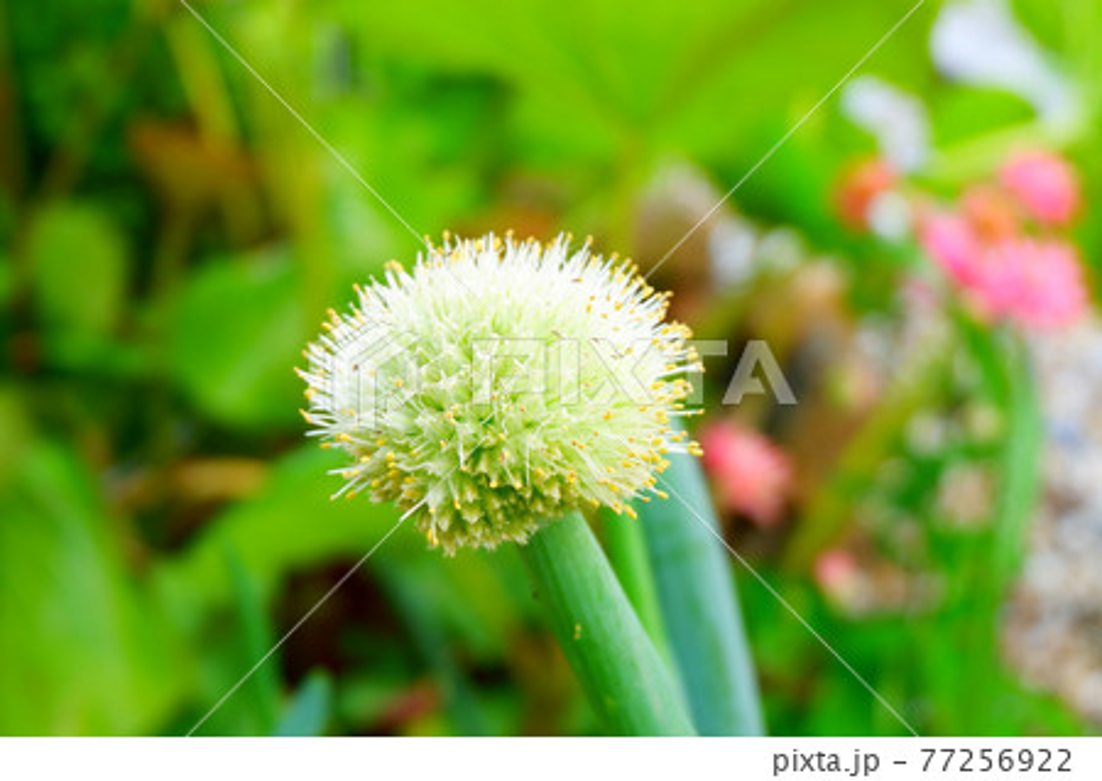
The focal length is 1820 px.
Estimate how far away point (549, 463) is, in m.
0.25
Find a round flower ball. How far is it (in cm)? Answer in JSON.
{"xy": [500, 388], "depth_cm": 25.6}
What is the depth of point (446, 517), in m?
0.25
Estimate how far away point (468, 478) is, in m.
0.25
